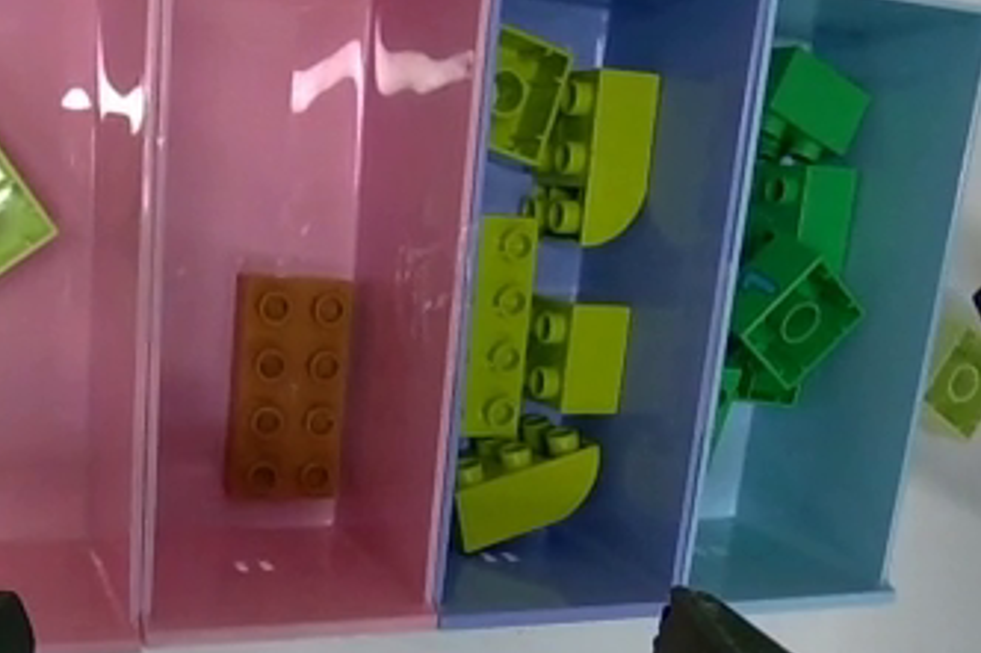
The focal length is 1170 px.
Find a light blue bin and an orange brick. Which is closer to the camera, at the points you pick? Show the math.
Light blue bin: pixel (799, 500), depth ≈ 36.9 cm
Orange brick: pixel (294, 320), depth ≈ 32.4 cm
Depths: 32.4 < 36.9
Answer: orange brick
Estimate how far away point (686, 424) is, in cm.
31.2
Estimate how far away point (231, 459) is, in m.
0.332
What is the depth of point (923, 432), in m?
0.428
